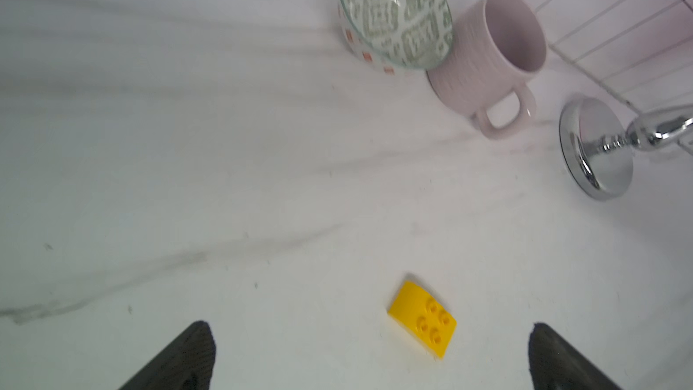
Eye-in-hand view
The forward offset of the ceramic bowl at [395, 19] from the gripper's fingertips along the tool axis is 28 centimeters.
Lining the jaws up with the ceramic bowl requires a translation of 2 centimeters to the right and 8 centimeters up.
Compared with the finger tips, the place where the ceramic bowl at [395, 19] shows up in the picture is higher.
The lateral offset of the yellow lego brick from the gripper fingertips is 4 centimeters to the right.
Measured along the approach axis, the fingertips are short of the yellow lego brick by 11 centimeters.
